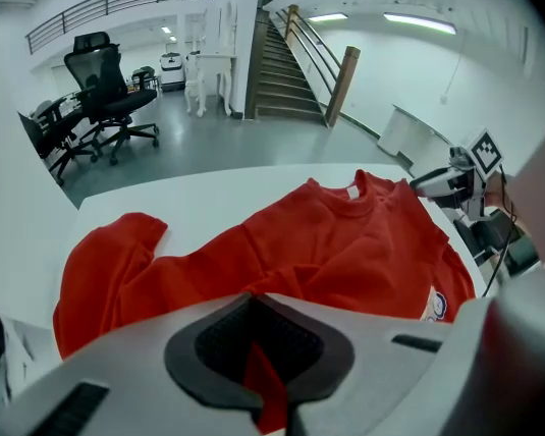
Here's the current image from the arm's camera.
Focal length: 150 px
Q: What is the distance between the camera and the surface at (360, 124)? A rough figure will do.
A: 2.9 metres
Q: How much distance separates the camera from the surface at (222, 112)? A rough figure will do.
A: 1.8 metres
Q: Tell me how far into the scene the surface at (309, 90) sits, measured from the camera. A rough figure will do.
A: 2.2 metres
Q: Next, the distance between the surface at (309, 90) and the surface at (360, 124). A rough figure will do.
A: 1.4 metres
